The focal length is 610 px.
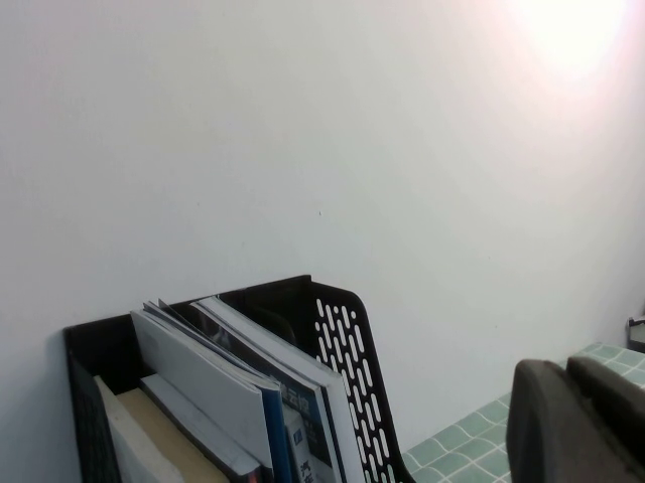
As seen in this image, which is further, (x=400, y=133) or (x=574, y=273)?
(x=574, y=273)

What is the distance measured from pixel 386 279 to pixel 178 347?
29.6 centimetres

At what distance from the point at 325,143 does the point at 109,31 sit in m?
0.211

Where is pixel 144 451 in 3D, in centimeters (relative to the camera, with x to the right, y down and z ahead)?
(-10.1, 11.5, 34.8)

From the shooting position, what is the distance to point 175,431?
38.4cm

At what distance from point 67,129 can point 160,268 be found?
4.95 inches

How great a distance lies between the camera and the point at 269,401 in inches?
12.64

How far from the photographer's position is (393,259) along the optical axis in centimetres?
64.9

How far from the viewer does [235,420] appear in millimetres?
347

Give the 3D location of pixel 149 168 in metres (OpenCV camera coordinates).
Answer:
(-0.137, -0.062, 0.483)

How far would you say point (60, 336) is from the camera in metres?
0.457

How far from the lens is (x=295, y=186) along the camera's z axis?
1.855 ft

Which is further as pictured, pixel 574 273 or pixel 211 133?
pixel 574 273

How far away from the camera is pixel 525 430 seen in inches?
4.14

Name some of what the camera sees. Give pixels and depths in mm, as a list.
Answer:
- book holder (347, 363): 549 mm

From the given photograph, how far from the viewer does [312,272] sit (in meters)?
0.586

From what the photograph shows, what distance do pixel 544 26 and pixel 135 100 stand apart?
1.764 ft

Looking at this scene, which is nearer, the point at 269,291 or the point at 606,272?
the point at 269,291
